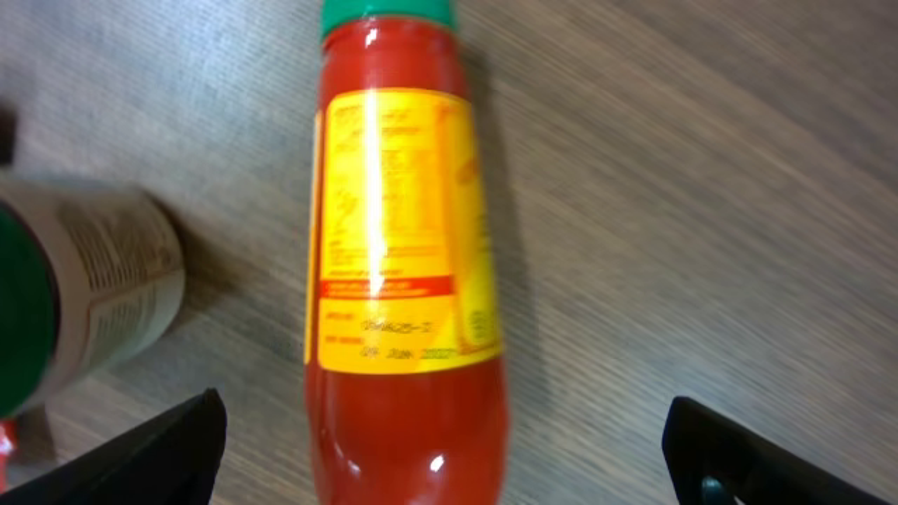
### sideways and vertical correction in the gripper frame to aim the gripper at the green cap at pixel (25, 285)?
Left: 9.3 cm; up: 2.3 cm.

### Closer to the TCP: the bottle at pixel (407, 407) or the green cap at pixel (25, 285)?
The bottle.

